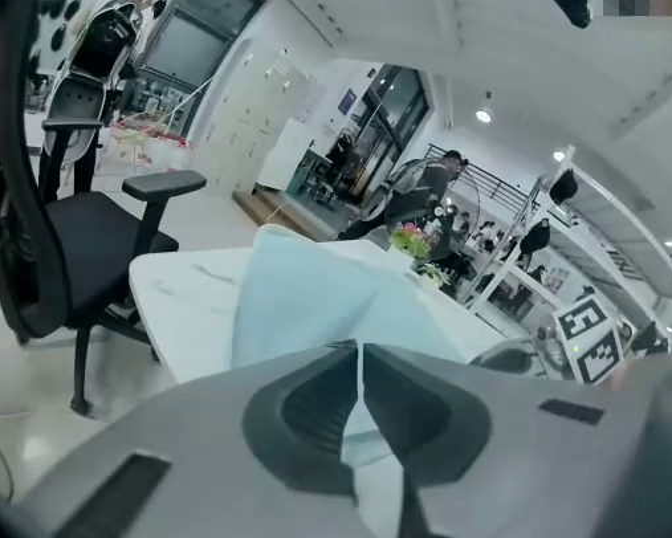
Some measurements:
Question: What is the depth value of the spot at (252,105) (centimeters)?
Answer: 178.2 cm

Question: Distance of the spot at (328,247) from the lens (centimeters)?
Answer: 46.9 cm

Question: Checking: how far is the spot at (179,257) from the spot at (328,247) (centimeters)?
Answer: 31.8 cm

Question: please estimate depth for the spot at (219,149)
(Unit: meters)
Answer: 1.905 m

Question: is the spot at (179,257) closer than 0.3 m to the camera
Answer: Yes

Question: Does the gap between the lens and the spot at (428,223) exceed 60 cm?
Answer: Yes

